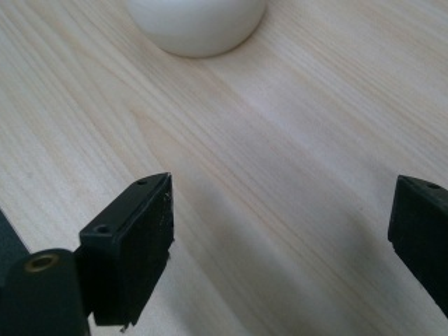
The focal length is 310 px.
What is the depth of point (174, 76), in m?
0.144
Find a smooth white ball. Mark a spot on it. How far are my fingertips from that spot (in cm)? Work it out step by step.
Where the fingertips would meet: pixel (275, 185), depth: about 11.2 cm
Smooth white ball: pixel (195, 28), depth: about 12.5 cm
Ahead = object depth - fingertip depth = 12.5 - 11.2 = 1.3 cm
Right of the fingertips: about -3.2 cm
Down from the fingertips: about -6.4 cm
Total distance = sqrt(ahead^2 + right^2 + down^2) = sqrt(1.3^2 + (-3.2)^2 + (-6.4)^2) = 7.3 cm
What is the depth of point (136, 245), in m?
0.068
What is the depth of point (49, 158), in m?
0.134
